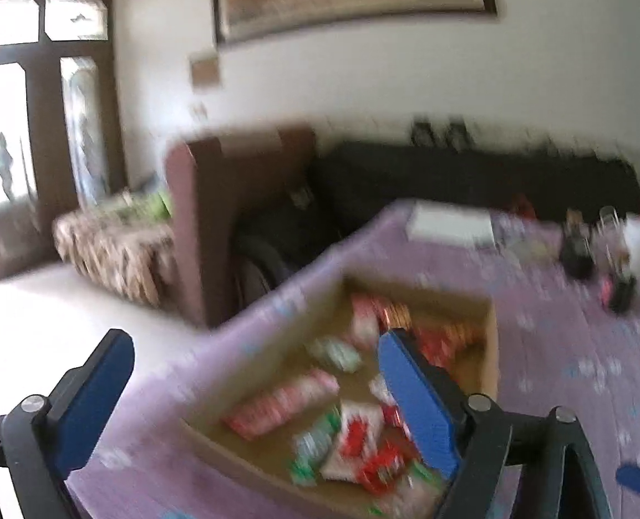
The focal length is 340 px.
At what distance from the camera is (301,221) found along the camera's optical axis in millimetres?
1568

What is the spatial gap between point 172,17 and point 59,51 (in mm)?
1088

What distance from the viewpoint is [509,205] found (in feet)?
4.591

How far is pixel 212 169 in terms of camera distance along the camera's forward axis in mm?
1298

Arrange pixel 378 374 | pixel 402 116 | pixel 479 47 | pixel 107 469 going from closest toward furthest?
pixel 107 469 < pixel 378 374 < pixel 479 47 < pixel 402 116

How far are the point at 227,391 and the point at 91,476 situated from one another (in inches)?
5.28

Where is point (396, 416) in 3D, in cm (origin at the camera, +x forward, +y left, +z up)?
(25.1, -6.6, -12.5)

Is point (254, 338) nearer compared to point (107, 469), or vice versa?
point (107, 469)

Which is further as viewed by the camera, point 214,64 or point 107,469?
point 214,64

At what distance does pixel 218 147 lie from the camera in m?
1.310

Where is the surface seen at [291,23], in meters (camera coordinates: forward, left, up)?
(1.771, 0.115, 1.468)

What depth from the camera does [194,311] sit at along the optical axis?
5.040 ft

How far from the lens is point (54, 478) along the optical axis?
3.8 cm

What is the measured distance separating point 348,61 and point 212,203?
1173mm

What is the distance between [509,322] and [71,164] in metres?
3.203

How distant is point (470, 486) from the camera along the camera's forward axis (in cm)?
4.9

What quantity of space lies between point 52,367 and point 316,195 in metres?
1.625

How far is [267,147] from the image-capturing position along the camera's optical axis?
157.0 cm

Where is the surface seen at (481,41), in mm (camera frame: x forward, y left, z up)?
(1377, -903, 1086)

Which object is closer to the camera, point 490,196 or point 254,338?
point 254,338

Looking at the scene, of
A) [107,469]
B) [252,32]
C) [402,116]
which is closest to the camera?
[107,469]

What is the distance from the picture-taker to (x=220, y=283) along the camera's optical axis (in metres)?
1.534

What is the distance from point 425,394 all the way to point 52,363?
1750 millimetres
